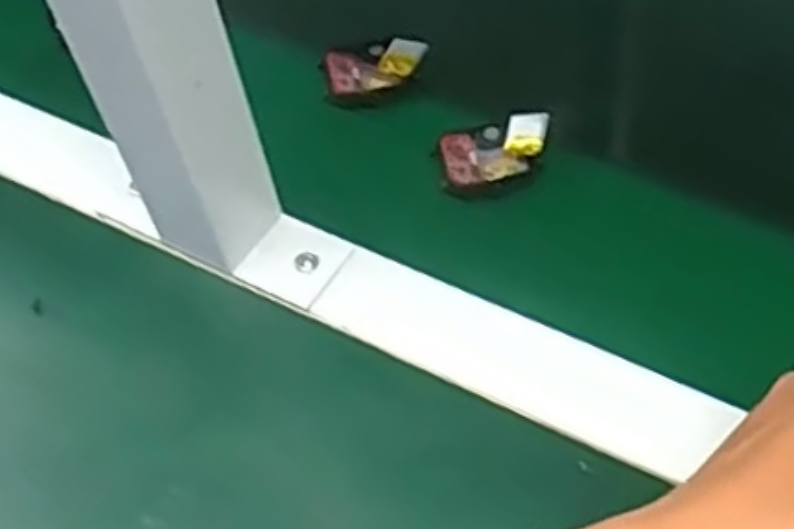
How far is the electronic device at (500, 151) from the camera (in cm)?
49.4
